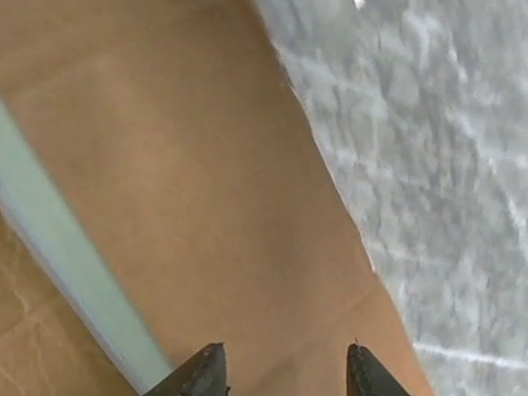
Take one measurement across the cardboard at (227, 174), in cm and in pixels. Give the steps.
Actual span: about 6.6 cm
Opposite edges: (100, 250), (308, 126)
Span in pixels = sqrt((308 - 100)^2 + (250 - 126)^2) = 242 px
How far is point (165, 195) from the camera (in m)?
0.15
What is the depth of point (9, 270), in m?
0.19
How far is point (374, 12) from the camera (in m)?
0.25
